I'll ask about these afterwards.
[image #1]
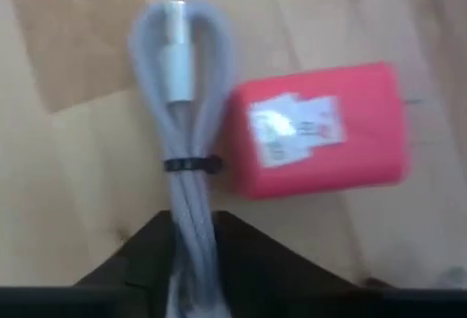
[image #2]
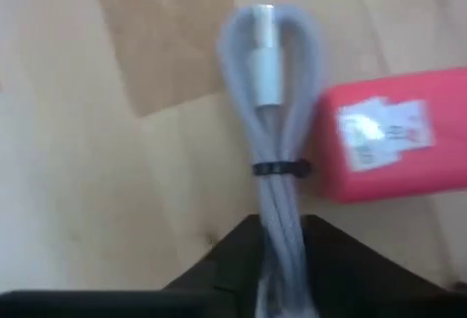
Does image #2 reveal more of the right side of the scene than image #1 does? no
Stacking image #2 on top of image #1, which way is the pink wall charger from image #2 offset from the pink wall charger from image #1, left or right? right
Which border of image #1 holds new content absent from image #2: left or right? right
